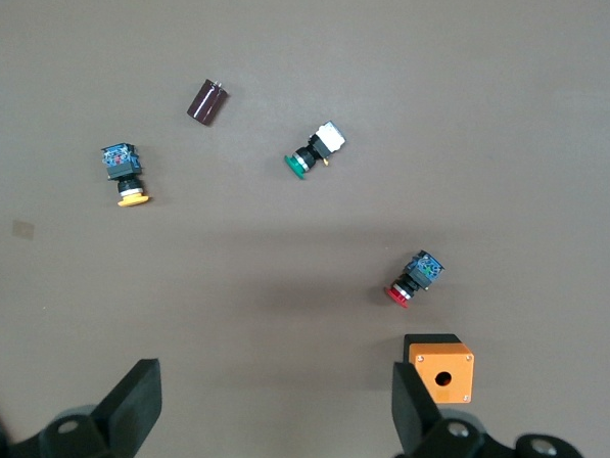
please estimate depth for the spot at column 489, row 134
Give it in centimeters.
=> About 52.6 cm.
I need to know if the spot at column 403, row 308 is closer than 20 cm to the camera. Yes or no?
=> No.
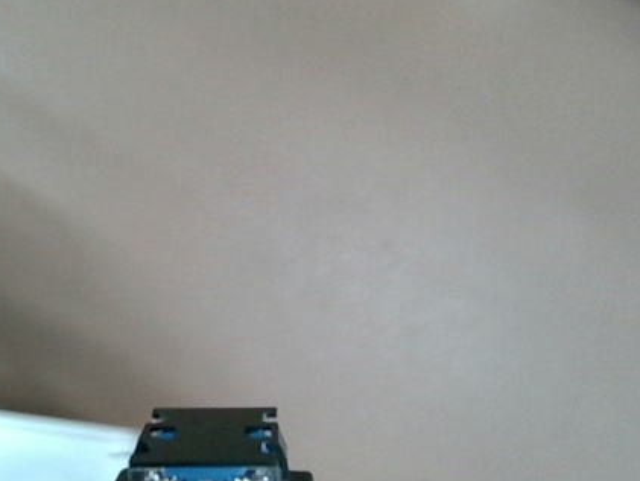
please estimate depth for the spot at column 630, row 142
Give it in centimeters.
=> About 48.8 cm.
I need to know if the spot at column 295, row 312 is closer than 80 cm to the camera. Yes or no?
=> Yes.
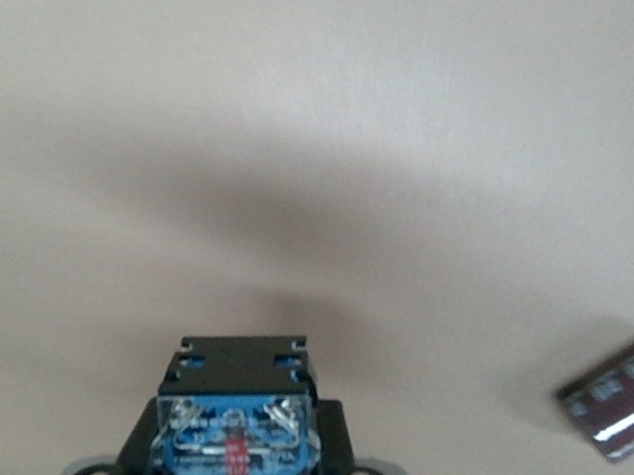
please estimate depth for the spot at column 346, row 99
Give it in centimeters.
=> About 24.3 cm.
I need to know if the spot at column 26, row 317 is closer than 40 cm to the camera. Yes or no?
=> Yes.
